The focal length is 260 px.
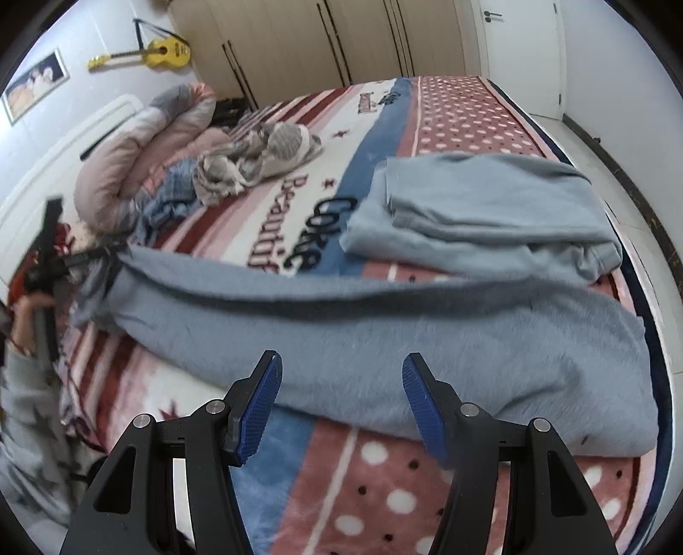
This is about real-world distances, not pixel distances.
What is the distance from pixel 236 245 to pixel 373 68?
180.3cm

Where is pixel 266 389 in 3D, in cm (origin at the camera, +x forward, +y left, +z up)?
(9.2, 2.8, -3.7)

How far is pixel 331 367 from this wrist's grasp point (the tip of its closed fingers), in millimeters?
59

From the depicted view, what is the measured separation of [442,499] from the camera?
128mm

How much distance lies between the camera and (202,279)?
0.901ft

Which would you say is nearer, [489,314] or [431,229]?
[489,314]

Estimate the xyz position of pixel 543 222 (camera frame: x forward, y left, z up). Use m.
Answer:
(0.190, -0.194, 0.066)

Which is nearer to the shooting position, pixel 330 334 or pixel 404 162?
pixel 330 334

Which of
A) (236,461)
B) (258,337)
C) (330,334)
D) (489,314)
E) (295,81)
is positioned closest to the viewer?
(236,461)

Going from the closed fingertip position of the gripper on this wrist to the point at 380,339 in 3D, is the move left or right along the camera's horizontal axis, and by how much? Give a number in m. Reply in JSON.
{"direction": "right", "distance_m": 0.028}

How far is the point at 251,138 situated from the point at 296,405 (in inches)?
20.58

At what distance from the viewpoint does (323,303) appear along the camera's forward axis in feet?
0.717

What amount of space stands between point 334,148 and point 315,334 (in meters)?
0.424

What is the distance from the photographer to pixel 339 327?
0.205m

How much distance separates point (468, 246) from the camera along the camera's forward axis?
21.9 cm

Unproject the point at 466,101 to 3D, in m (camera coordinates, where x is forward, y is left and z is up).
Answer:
(0.528, -0.354, 0.527)

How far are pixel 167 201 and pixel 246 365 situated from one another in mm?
493

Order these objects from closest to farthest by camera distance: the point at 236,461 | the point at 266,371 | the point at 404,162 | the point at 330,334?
the point at 236,461
the point at 266,371
the point at 330,334
the point at 404,162

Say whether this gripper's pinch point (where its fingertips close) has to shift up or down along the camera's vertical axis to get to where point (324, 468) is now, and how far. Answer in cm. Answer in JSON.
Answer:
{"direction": "down", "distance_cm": 9.6}

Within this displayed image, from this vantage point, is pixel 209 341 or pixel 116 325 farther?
pixel 116 325

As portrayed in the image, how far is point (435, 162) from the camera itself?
0.286 metres

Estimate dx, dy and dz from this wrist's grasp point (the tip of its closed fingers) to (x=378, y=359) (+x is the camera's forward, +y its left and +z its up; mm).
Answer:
(49, -26, -11)

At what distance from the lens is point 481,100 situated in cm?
52.6

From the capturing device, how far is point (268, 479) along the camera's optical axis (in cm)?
16.5

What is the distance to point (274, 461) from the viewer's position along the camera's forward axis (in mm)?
174

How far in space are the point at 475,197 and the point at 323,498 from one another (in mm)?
307

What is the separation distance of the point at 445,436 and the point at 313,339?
15.1cm
